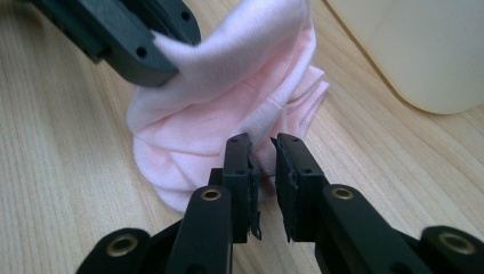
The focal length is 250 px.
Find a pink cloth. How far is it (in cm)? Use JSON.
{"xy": [248, 87], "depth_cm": 10.6}
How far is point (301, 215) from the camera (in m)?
0.068
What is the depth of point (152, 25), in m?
0.084
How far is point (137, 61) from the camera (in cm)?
7.1
